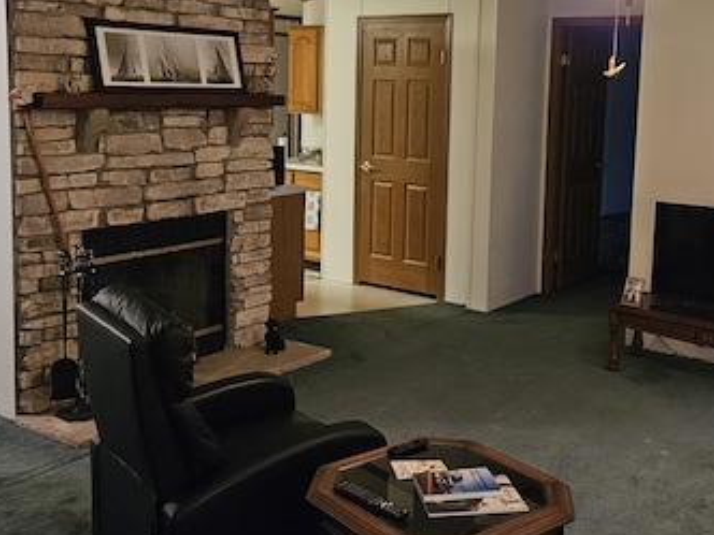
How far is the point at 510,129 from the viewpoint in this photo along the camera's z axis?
239 inches

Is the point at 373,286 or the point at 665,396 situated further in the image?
the point at 373,286

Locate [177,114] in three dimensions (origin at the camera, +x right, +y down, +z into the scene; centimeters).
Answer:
(-87, -75, 429)

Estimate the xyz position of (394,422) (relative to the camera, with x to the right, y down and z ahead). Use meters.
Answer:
(0.18, 0.71, 4.20)

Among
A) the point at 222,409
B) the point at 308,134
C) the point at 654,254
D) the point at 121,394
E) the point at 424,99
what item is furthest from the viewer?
the point at 308,134

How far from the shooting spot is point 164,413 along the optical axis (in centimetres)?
242

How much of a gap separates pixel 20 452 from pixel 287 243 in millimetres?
2252

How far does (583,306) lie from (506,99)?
62.9 inches

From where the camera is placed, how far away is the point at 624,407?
14.5ft

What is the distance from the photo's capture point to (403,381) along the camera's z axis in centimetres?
475

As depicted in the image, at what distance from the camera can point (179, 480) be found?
8.14ft

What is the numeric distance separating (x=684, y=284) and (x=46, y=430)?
3.35 m

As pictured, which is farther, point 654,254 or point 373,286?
point 373,286

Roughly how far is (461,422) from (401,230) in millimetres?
2579

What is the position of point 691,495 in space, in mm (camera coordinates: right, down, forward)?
(1314, 887, 3507)

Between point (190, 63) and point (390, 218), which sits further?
point (390, 218)

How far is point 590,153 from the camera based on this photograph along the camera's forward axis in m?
6.86

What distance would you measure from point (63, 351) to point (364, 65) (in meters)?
3.42

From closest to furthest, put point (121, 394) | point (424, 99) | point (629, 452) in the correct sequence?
point (121, 394) < point (629, 452) < point (424, 99)

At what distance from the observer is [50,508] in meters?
3.36

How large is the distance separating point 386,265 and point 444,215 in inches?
27.5

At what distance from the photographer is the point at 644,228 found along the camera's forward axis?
530 cm

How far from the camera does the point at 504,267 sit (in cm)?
625
